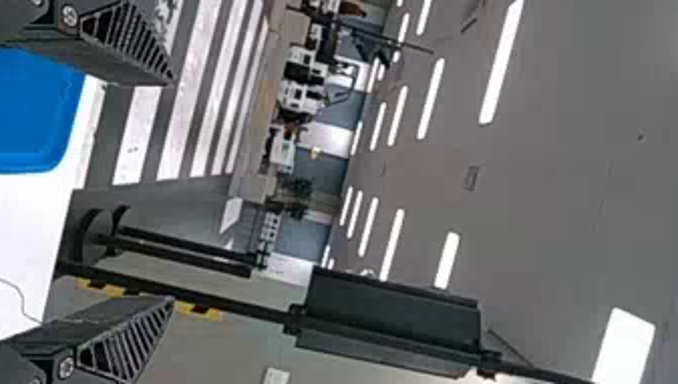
Query: Which one's further back, the surface at x=638, y=216 or the surface at x=598, y=45?
Result: The surface at x=598, y=45
Query: Is the surface at x=495, y=228 located more distant from the camera compared to the surface at x=630, y=163? (yes/no)
Result: Yes
Query: What's the z-distance of the surface at x=280, y=298 from the camera?
Result: 8.2 ft
Query: Distance from camera to the surface at x=35, y=183: does it exceed 0.7 ft? (yes/no)
Result: Yes
Query: distance camera the surface at x=620, y=284
Result: 7.1 ft
